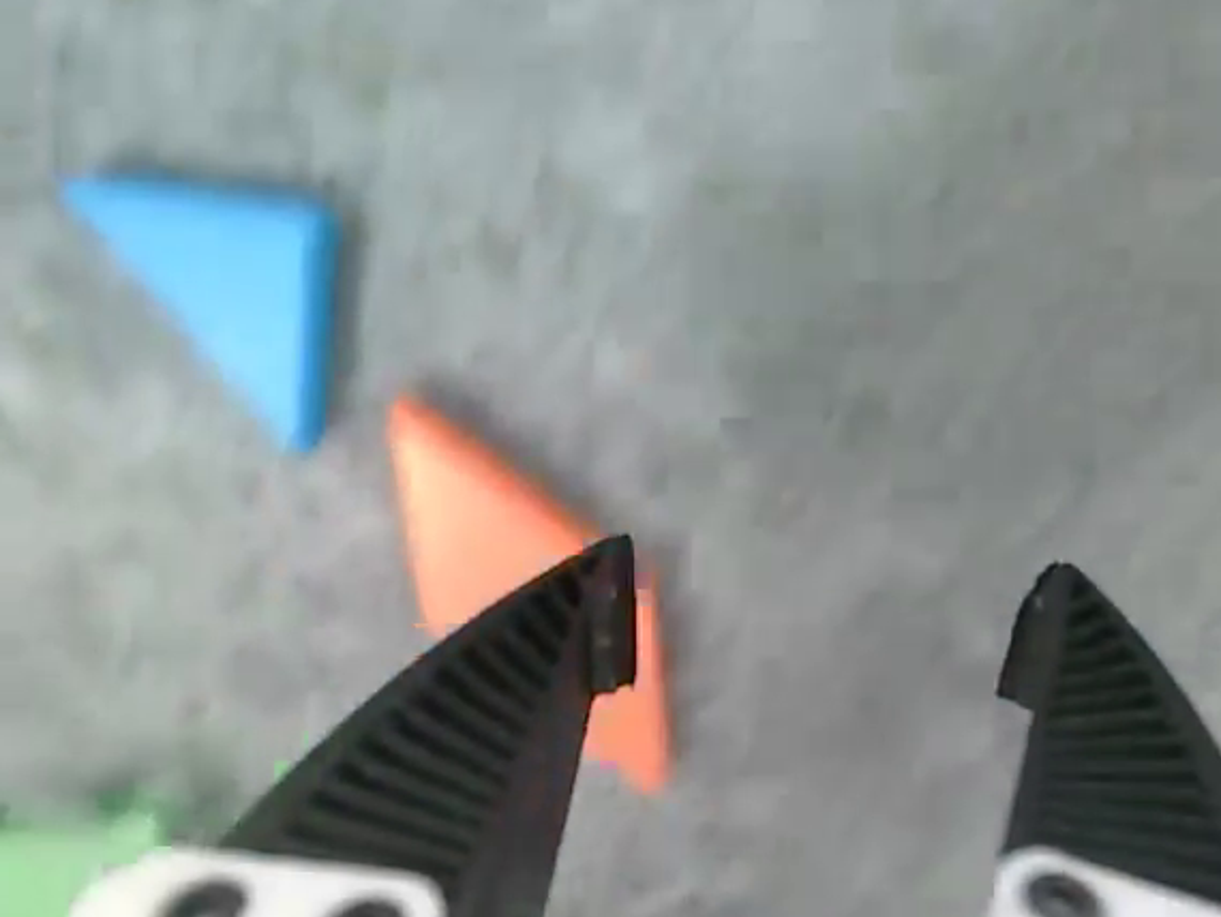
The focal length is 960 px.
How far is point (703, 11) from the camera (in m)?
0.140
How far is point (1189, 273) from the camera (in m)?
0.157
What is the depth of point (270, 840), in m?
0.078
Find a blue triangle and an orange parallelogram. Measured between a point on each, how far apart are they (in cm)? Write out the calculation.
Blue triangle: pixel (236, 262), depth: about 13.6 cm
Orange parallelogram: pixel (483, 530), depth: about 14.9 cm
Offset across the image: about 5.0 cm
Depth offset = 14.9 - 13.6 = 1.3 cm
Total distance = sqrt(offset across the image^2 + depth offset^2) = sqrt(5.0^2 + 1.3^2) = 5.2 cm
